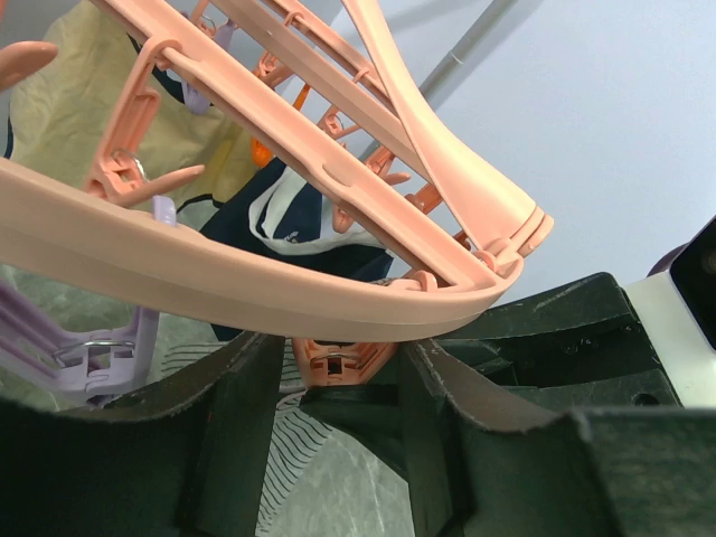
Operator: I need the depth offset of the point at (455,189) relative to the point at (44,214), please. Report lengths in centimetres. Roughly is fine.
Robot: 9
Operator: How far is the point at (366,309) located from the pink peg located at (337,358)? Report lengths in centimetres. Roughly is fine.
Robot: 6
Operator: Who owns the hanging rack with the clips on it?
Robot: I can't tell who owns it from a photo.
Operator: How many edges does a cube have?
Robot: Twelve edges
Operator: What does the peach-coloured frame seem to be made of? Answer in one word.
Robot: Plastic
Operator: Tell me how far into the scene the pink peg located at (337,358) sits, measured from the camera. Report lengths in centimetres. Roughly is fine.
Robot: 15
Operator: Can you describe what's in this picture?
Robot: A black gripper is close to a peach-coloured clip on a laundry hanger, with lavender clips, fabric bags and a pale wall behind it.
